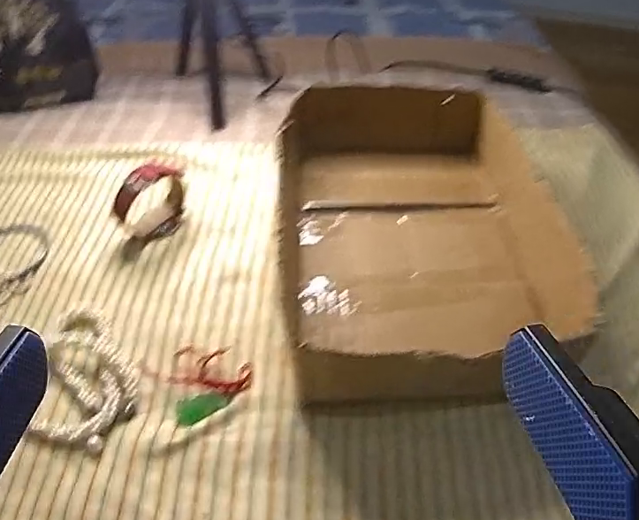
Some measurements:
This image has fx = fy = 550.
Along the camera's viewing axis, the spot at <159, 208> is 41 cm out.
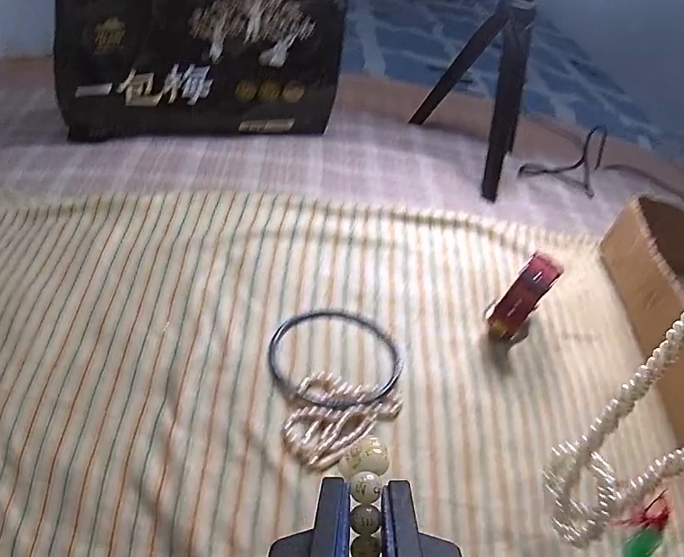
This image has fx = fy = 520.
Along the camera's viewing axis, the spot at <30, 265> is 29 cm out.
